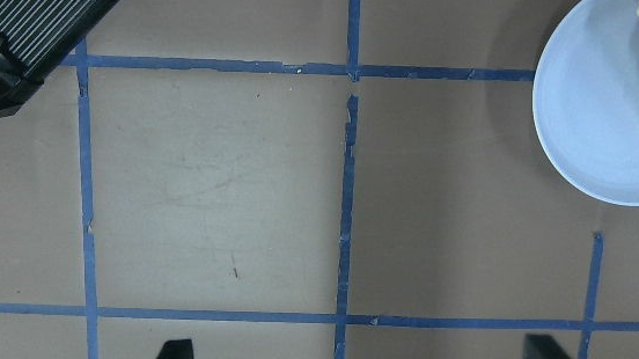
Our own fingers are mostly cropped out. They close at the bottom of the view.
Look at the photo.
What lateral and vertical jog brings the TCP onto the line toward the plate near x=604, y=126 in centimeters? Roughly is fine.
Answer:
25 to the right; 5 up
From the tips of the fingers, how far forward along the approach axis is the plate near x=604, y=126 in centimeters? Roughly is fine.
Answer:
33
